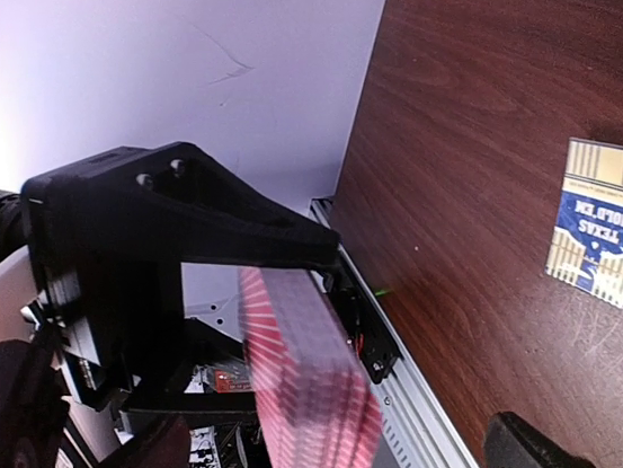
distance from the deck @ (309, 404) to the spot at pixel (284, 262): 4 centimeters
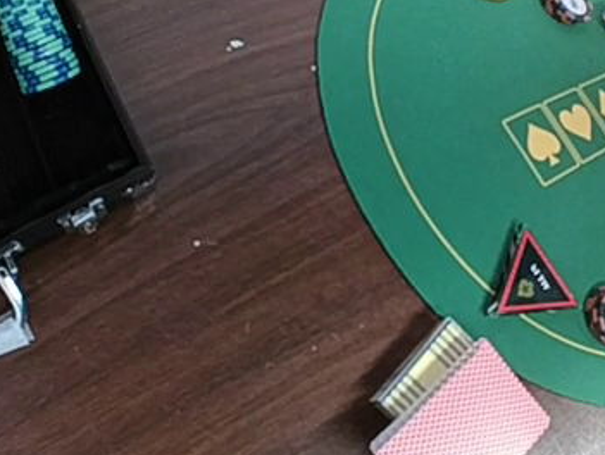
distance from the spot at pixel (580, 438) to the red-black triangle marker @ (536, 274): 11 centimeters
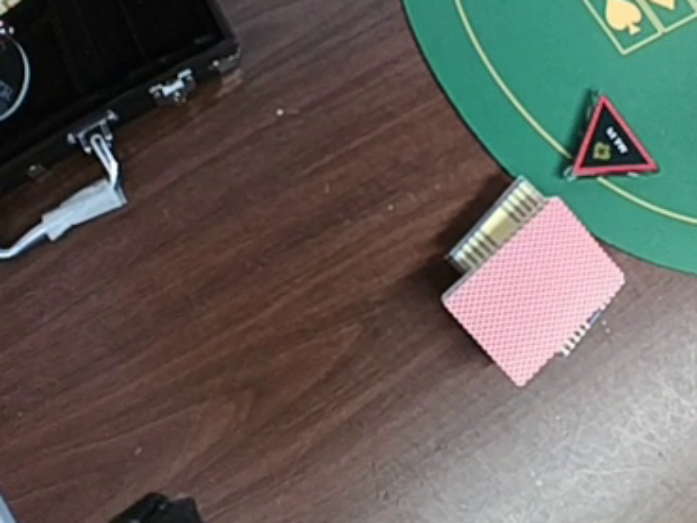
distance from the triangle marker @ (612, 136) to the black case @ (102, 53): 33 centimeters
